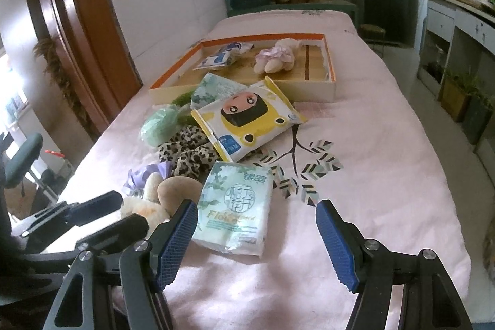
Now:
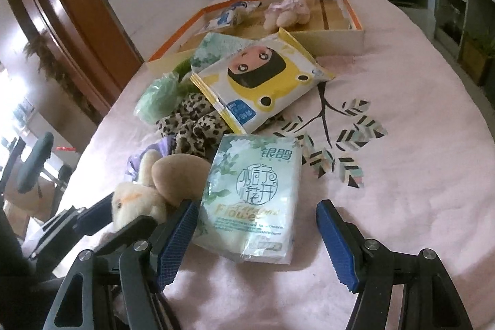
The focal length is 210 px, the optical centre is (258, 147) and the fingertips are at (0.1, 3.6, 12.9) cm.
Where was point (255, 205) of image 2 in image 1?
[237, 213]
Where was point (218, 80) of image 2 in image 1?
[213, 118]
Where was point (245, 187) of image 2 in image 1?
[231, 199]
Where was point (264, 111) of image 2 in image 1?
[247, 146]
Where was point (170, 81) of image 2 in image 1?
[173, 112]
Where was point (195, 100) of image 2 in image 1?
[193, 131]
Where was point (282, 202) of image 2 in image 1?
[257, 211]
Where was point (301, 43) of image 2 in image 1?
[282, 91]
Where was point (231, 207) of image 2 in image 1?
[219, 213]
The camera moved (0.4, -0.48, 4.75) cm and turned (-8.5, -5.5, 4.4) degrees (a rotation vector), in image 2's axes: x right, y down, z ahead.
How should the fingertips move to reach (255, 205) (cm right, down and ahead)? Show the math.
Match in image 1: (237, 213)
Lens distortion: too large to triangulate
Depth ≈ 11.2 cm
Right of the camera = (x - centre x) × depth / focal length = (255 - 258) × 11.2 / 210 = -0.2 cm
Down from the camera = (y - centre y) × depth / focal length = (205 - 147) × 11.2 / 210 = 3.1 cm
From the fingertips = (right, down, depth) - fingertips = (-0.2, 3.1, 11.2) - (0.1, 3.6, 12.9) = (-0.3, -0.5, -1.7) cm
Between the fingers? yes
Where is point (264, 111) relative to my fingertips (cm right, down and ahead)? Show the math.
Match in image 1: (247, 146)
Lens distortion: small
Corrected for the turn = (247, 146) rotated by (8.5, 5.5, -4.4) degrees = (266, 115)
Shift in y = 115 - 111 = 4 px, too small to triangulate
Depth ≈ 15.9 cm
Right of the camera = (x - centre x) × depth / focal length = (264 - 258) × 15.9 / 210 = 0.5 cm
Down from the camera = (y - centre y) × depth / focal length = (111 - 147) × 15.9 / 210 = -2.7 cm
From the fingertips = (right, down, depth) - fingertips = (0.5, -2.7, 15.9) - (0.1, 3.6, 12.9) = (0.4, -6.3, 3.0) cm
Between the fingers? no
